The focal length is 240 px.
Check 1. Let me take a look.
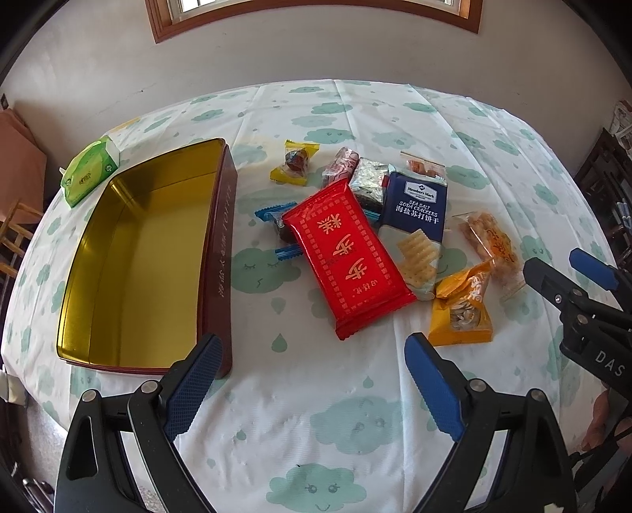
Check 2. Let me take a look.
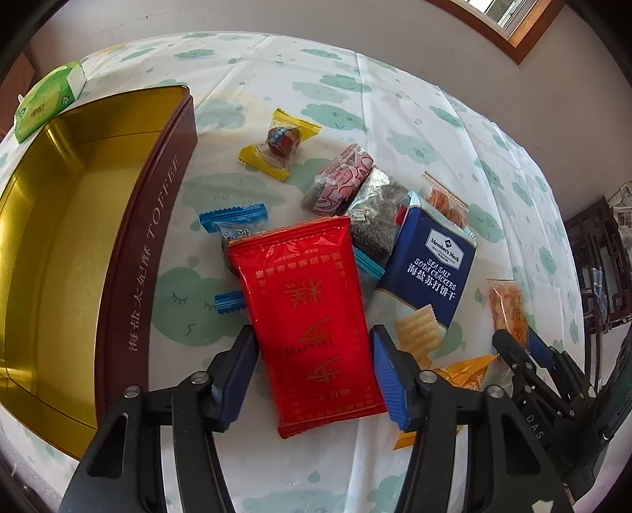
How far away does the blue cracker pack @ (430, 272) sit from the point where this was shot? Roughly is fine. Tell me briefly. Maybe 134 millimetres.
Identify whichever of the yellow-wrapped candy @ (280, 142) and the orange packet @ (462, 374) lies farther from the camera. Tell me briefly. Probably the yellow-wrapped candy.
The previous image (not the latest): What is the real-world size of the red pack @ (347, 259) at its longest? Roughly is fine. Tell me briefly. It comes to about 109 millimetres.
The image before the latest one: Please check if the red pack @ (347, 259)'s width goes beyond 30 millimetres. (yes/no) Yes
